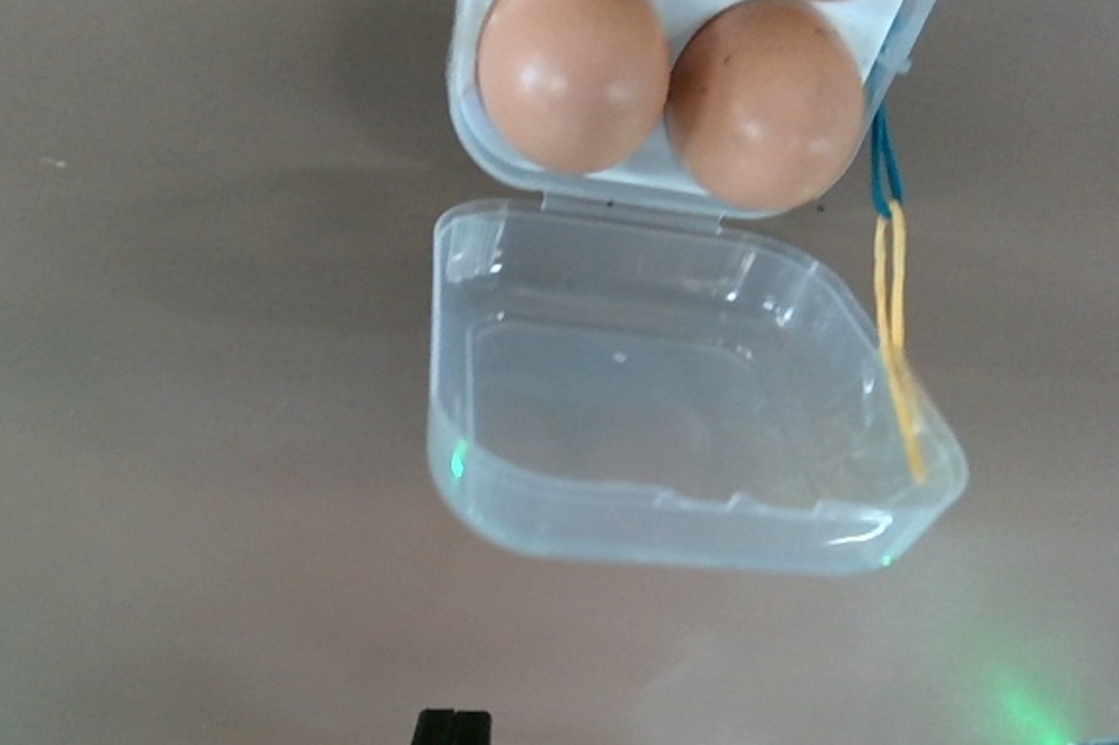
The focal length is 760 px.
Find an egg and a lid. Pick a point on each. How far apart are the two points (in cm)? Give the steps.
Egg: at (571, 69), depth ~ 15.6 cm
Lid: at (658, 380), depth ~ 19.7 cm
Offset in the image plane ~ 6.6 cm
Depth offset = 19.7 - 15.6 = 4.1 cm
Straight-line distance = sqrt(offset in the image plane**2 + depth offset**2) = sqrt(6.6**2 + 4.1**2) = 7.8 cm
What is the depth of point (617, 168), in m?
0.180
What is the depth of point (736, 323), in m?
0.207
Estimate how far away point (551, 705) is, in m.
0.447
